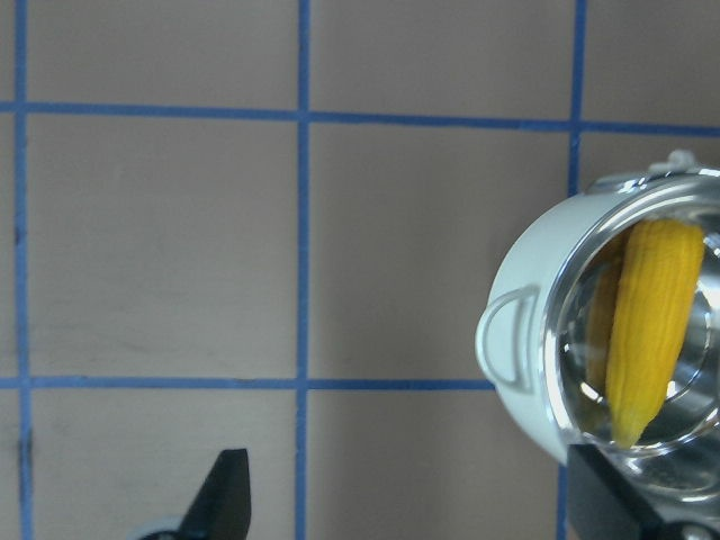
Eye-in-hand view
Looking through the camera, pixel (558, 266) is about 34 cm away.
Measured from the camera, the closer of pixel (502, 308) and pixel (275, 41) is pixel (502, 308).
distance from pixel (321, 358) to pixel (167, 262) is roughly 16 cm
